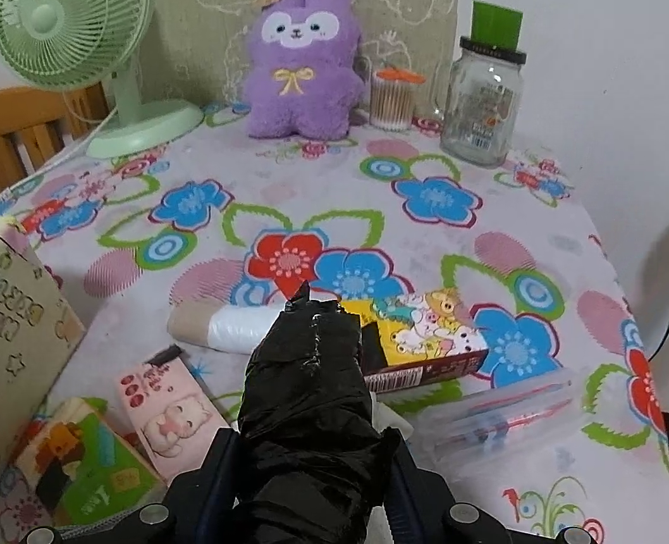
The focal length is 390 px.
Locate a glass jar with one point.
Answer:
(485, 98)

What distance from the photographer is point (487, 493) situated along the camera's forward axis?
15.6cm

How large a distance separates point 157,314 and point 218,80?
1.477ft

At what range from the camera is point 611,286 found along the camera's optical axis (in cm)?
27.7

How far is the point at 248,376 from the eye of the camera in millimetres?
118

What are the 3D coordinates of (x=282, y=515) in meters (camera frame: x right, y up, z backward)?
(-0.012, -0.057, -0.079)

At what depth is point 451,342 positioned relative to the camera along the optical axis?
7.49 inches

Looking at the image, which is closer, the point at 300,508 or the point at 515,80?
the point at 300,508

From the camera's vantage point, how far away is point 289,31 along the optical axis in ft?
1.287

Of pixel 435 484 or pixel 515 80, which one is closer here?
pixel 435 484

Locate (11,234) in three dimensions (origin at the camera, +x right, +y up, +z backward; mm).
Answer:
(-164, 28, -150)

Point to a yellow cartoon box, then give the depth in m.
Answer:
(431,332), 0.198 m

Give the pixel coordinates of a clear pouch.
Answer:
(501, 414)

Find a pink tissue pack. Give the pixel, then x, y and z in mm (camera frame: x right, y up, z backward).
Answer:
(169,414), at (-82, -68, -170)

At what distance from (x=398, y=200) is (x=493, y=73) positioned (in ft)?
0.596

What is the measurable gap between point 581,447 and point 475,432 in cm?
8.3

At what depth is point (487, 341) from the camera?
0.226 m

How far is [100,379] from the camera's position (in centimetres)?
19.3

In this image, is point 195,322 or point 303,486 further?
point 195,322

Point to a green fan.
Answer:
(77, 16)

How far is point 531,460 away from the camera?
0.551 feet

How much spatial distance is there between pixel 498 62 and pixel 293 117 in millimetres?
231

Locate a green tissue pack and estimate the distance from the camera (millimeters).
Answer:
[90, 465], 132 millimeters
